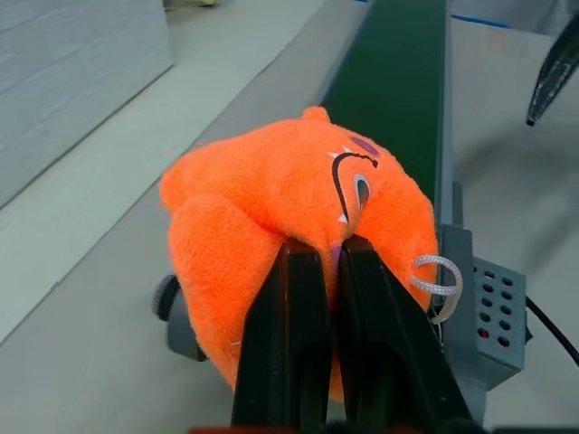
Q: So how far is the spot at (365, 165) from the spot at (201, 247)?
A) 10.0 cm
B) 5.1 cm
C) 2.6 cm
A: B)
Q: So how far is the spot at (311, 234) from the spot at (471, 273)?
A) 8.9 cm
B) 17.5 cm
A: A)
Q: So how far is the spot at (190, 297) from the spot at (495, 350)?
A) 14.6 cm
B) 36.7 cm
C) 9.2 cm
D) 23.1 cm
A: A)
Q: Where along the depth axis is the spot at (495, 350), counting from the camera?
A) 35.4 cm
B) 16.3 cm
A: B)
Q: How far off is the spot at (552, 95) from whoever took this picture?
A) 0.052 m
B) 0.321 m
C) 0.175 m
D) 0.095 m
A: C)
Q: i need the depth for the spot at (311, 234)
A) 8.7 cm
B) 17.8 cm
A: A)
